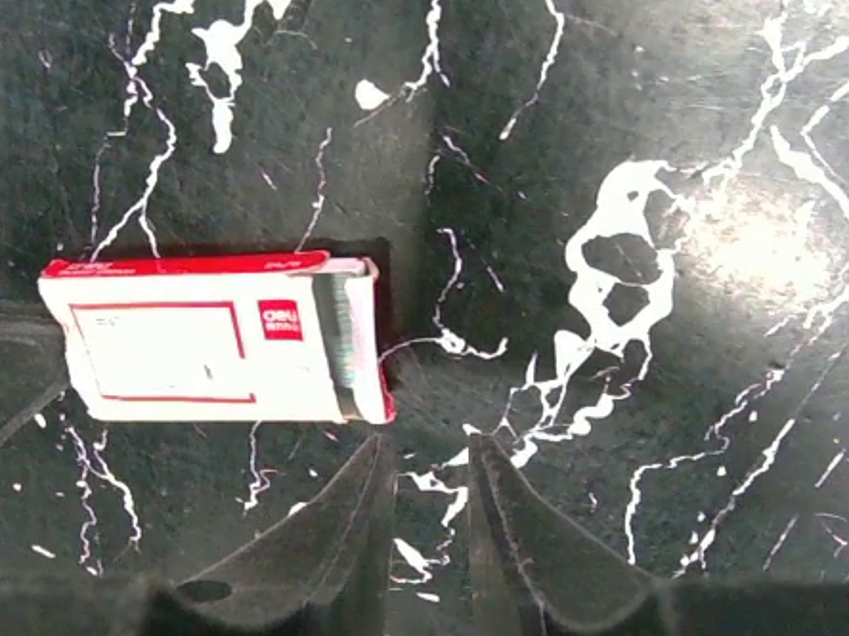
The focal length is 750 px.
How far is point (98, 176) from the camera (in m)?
0.168
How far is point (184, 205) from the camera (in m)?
0.168
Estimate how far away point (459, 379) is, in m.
0.181
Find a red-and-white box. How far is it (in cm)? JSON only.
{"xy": [259, 335], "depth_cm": 16.9}
